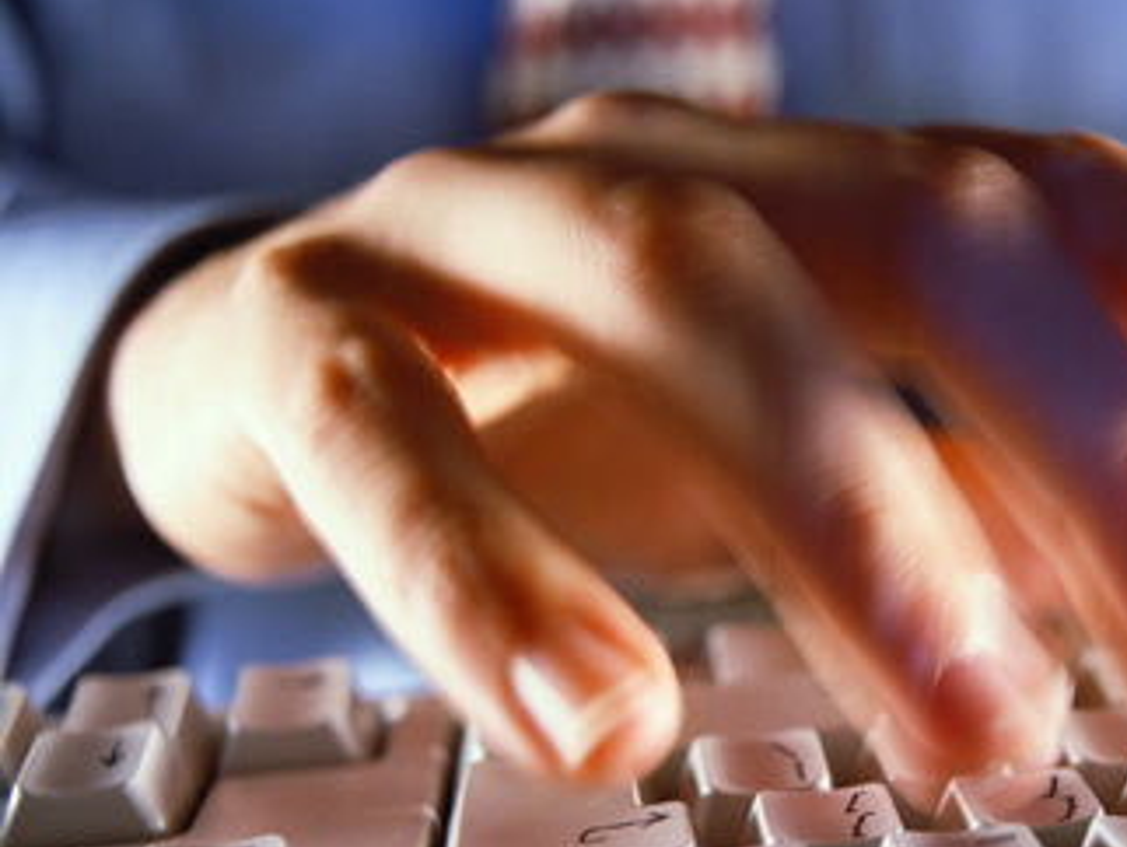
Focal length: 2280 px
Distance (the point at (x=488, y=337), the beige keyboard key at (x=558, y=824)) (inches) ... 2.9
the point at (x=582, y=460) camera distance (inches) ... 12.8
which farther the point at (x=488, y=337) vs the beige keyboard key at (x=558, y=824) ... point at (x=488, y=337)
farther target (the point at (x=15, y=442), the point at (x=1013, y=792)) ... point at (x=15, y=442)
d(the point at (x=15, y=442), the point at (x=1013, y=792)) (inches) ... 6.8
